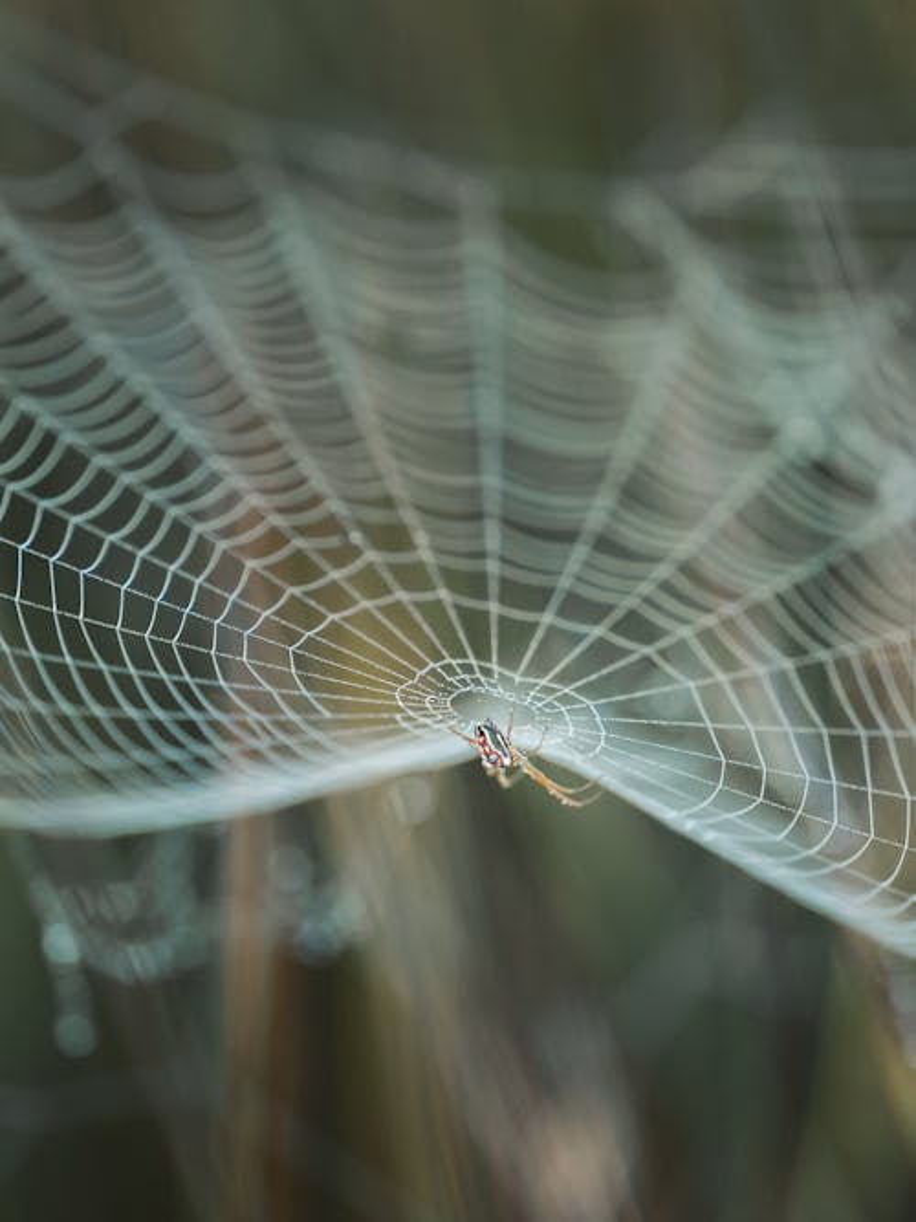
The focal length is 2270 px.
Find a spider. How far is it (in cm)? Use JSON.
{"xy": [517, 763], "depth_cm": 24.2}
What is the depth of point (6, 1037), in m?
0.283
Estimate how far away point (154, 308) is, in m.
0.284
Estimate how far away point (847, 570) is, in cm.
25.9
